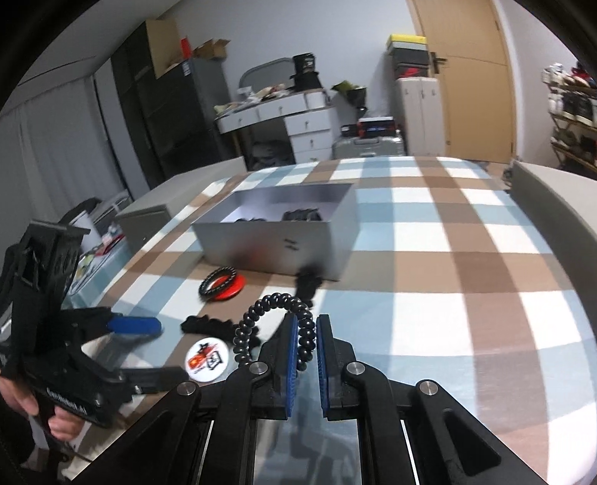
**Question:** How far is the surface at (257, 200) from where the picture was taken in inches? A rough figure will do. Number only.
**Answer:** 13

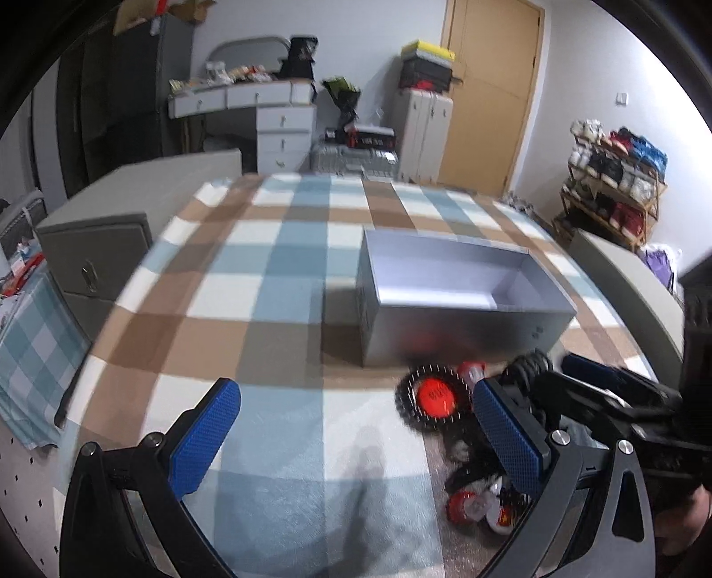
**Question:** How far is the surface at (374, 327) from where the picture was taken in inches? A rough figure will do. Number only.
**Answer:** 7

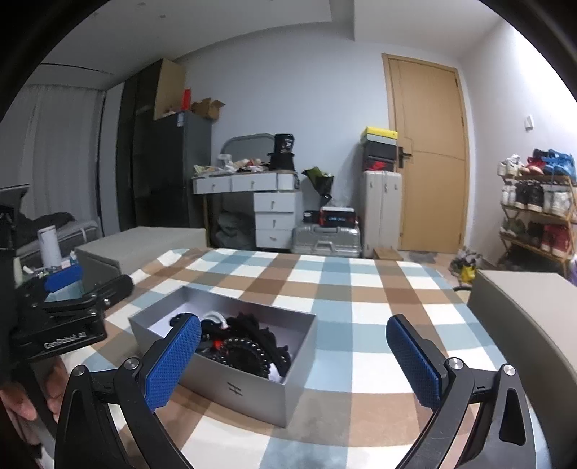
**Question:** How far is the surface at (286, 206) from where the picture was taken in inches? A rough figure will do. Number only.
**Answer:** 69

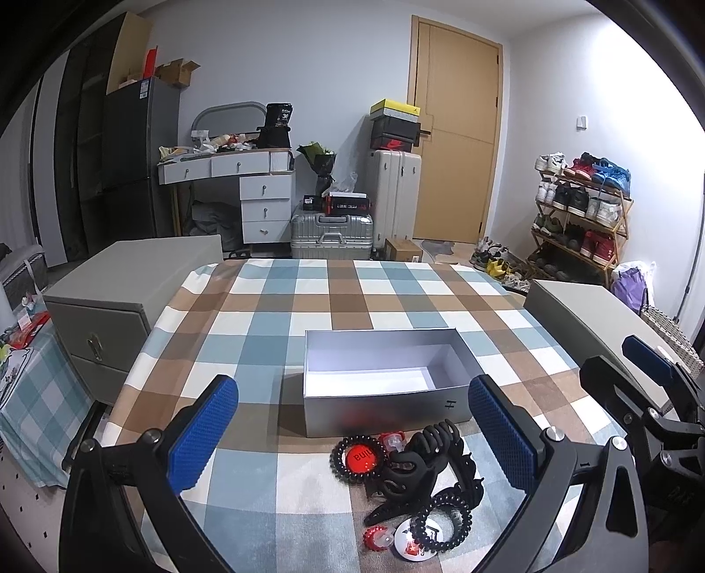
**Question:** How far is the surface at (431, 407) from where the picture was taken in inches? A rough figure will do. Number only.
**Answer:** 9

